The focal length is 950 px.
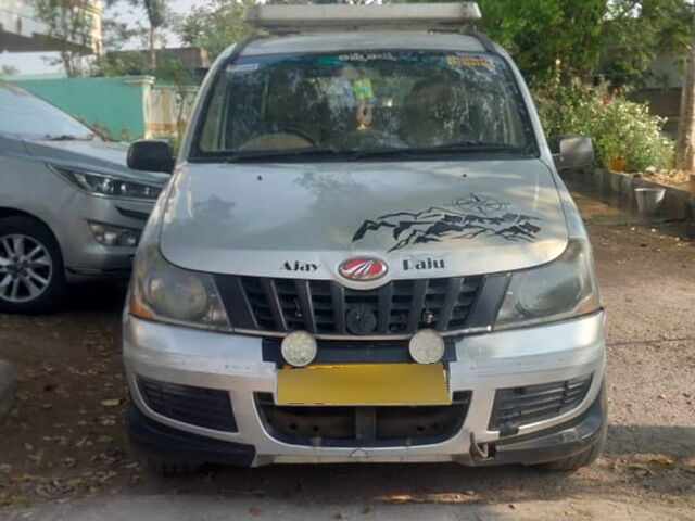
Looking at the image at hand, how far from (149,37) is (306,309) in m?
35.0

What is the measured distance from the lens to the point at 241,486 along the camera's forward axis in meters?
4.09

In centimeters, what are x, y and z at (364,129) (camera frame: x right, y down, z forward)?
(9, -68, 493)

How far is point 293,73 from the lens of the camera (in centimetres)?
517

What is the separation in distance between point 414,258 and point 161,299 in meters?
1.00

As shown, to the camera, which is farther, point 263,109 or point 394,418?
point 263,109

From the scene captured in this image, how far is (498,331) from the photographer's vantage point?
356cm

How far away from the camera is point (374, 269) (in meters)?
3.57

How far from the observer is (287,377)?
347 cm

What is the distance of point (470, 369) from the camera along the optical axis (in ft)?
11.4

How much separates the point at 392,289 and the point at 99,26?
30995 millimetres

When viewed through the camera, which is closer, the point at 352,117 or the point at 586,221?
the point at 352,117

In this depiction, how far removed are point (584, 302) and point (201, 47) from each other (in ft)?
121

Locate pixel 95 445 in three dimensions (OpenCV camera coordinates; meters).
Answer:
(-1.21, 0.89, 4.59)

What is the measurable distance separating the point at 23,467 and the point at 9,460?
10cm

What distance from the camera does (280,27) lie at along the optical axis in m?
6.27

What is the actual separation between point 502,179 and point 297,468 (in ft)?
5.19

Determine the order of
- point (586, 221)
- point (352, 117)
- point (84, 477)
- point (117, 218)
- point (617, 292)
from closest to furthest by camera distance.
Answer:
1. point (84, 477)
2. point (352, 117)
3. point (117, 218)
4. point (617, 292)
5. point (586, 221)

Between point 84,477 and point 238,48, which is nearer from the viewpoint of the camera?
point 84,477

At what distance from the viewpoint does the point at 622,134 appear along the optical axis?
15.4 meters

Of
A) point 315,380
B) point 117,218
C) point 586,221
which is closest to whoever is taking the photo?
point 315,380

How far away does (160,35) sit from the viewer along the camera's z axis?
37.4 metres

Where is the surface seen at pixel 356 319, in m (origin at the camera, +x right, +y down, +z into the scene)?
(0.03, 0.22, 3.53)
